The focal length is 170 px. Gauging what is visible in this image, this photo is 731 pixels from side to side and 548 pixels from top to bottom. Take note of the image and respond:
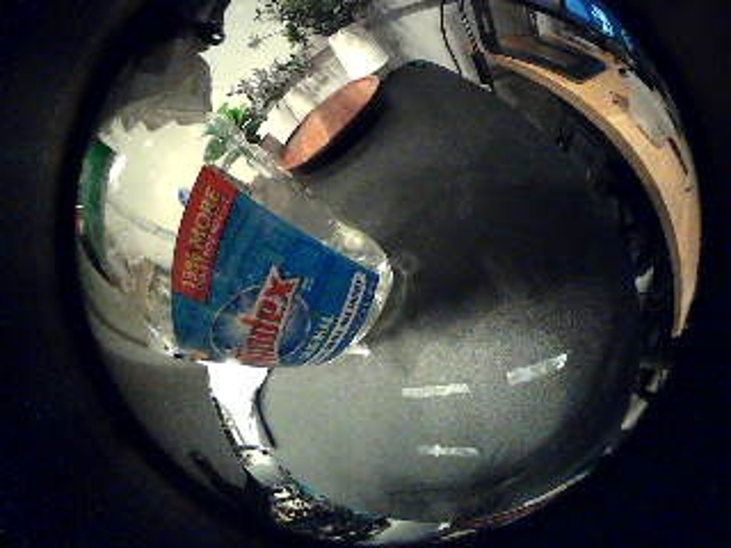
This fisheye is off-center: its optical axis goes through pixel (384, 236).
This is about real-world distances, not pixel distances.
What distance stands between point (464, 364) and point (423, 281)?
6.8 cm

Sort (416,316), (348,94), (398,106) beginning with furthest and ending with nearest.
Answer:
(348,94)
(398,106)
(416,316)

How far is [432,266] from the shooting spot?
13.1 cm

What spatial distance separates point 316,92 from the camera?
39.1 centimetres

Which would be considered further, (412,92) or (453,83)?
(412,92)

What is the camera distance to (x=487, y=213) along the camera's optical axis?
0.125 m

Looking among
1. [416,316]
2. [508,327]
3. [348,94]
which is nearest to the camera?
[508,327]

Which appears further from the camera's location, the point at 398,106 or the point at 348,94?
the point at 348,94

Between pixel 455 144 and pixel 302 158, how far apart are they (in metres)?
0.232

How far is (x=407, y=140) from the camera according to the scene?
0.201 metres

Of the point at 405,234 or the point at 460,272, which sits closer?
the point at 460,272

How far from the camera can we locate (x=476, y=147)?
15.1cm

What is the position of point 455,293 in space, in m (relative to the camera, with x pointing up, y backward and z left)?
(-0.044, -0.115, -0.048)

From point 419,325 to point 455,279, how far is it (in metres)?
0.044

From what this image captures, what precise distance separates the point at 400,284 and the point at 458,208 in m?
0.079

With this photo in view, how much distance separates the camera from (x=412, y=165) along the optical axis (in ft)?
0.591

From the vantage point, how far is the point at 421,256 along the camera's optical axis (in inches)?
5.44

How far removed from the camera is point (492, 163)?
0.451 feet

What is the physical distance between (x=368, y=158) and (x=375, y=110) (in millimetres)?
138

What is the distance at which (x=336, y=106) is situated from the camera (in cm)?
28.8

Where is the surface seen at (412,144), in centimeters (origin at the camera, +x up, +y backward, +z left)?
(10.7, -19.4, -2.8)

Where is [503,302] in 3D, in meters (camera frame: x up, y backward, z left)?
(-0.047, -0.098, -0.078)

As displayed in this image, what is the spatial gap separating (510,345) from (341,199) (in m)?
0.225
